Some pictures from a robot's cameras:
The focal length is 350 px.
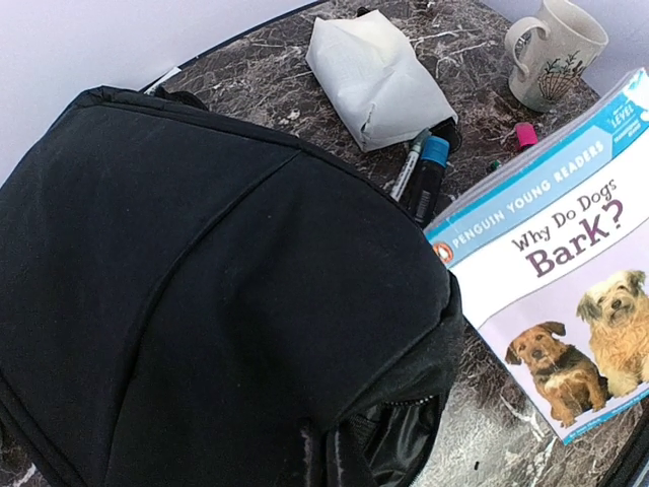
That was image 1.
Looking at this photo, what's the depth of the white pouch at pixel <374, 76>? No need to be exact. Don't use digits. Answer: thirteen inches
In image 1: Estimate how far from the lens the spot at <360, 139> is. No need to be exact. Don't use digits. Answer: thirteen inches
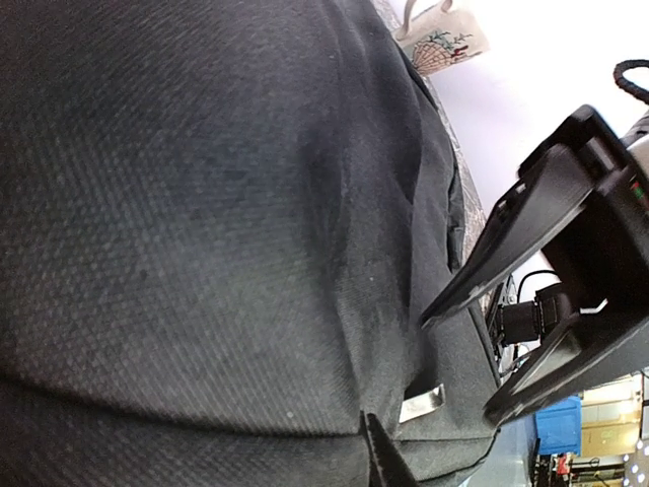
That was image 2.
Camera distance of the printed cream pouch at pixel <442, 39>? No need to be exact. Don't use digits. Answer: fourteen inches
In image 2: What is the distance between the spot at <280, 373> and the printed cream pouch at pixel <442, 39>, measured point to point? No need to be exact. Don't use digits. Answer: seventeen inches
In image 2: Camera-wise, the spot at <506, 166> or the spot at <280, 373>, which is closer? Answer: the spot at <280, 373>
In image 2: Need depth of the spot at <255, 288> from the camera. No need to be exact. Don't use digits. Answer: three inches
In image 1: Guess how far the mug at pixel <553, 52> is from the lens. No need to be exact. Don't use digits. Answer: eleven inches
